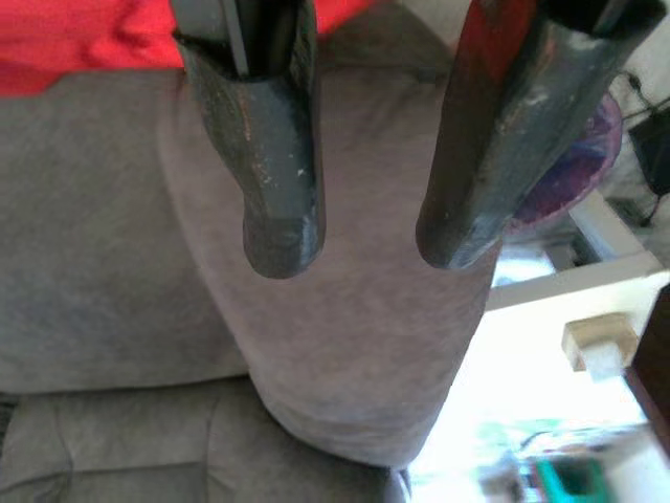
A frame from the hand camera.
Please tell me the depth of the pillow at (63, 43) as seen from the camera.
261 millimeters
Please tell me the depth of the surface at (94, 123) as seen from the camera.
353 millimeters
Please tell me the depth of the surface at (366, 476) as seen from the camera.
620 millimeters
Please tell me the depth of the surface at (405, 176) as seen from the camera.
244 millimeters
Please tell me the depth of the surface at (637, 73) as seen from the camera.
766 millimeters
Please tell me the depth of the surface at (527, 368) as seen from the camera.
862 millimeters
